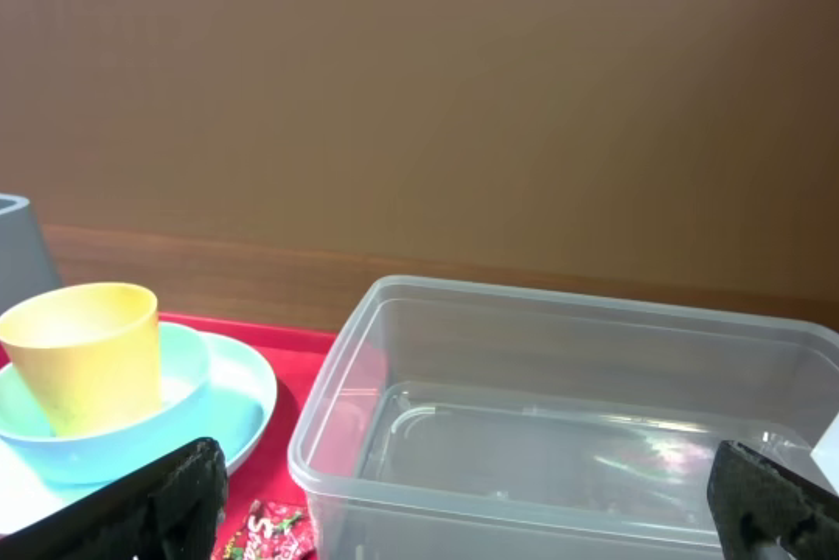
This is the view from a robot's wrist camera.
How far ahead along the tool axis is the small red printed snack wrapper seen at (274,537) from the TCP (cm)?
11.0 cm
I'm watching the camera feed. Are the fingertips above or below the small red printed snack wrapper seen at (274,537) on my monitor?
Above
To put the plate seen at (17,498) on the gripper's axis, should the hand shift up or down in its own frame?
Down
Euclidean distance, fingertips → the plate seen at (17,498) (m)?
0.321 m
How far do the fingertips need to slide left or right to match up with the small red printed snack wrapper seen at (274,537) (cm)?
Left 10.2 cm
